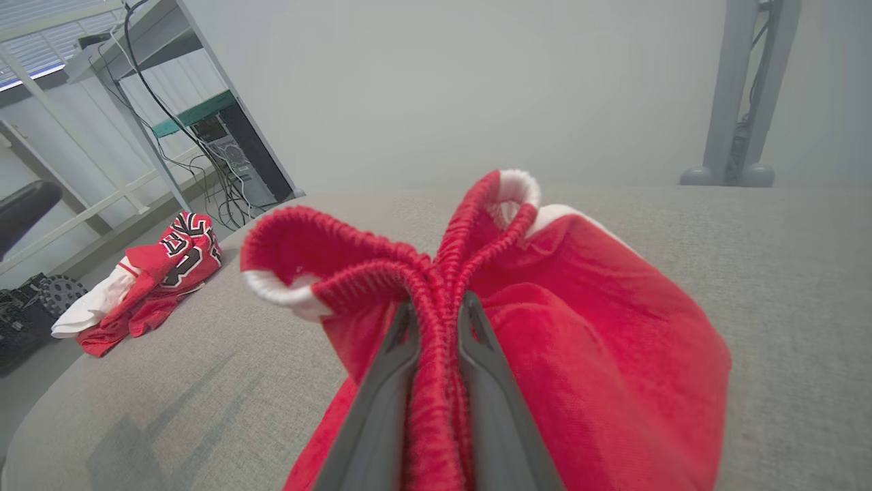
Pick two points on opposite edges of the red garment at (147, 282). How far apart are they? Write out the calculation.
Real span ≈ 19.7 cm
Endpoints: (82, 347), (210, 222)
Span in pixels = √((210 − 82)² + (347 − 222)²) = 179 px
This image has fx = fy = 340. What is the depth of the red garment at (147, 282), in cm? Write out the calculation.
Distance from the camera = focal length × real span / span in pixels = 340 × 19.7 / 179 = 37.4 cm
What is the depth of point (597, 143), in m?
0.536
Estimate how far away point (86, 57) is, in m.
1.041
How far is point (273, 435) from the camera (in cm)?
20.5
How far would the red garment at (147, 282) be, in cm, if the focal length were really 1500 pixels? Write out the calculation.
Distance from the camera = focal length × real span / span in pixels = 1500 × 19.7 / 179 = 165.1 cm
